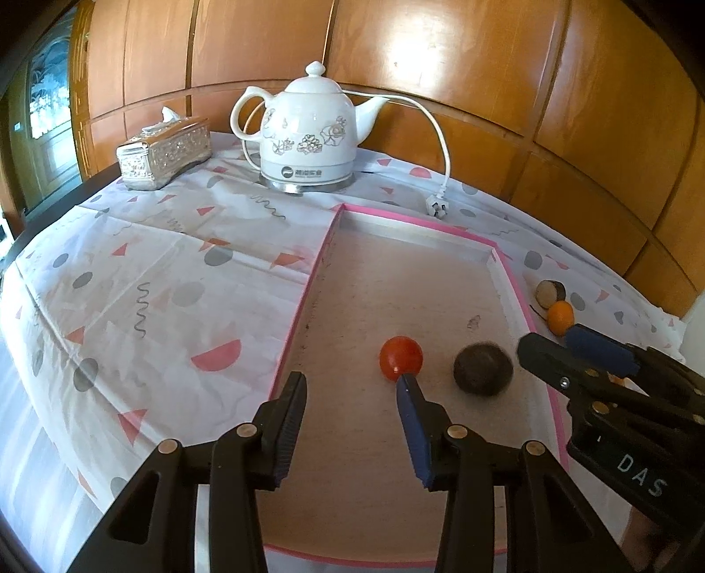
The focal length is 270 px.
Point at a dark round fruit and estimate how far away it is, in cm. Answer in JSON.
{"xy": [483, 369], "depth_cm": 16.5}
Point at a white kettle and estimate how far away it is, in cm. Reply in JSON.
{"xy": [312, 130], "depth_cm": 29.3}
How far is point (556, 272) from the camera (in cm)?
31.3
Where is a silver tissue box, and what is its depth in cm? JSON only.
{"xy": [177, 144], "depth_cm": 34.2}
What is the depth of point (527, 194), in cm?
39.8
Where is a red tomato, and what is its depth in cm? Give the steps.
Location: (400, 355)
Endpoints: (379, 364), (422, 351)
Span in the image = √((422 - 379)² + (364 - 351)²) = 45 px
True span ≈ 2.9 cm
Distance from the camera = focal length × true span / span in the image = 270 × 2.9 / 45 = 17.4 cm
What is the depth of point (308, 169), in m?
0.334
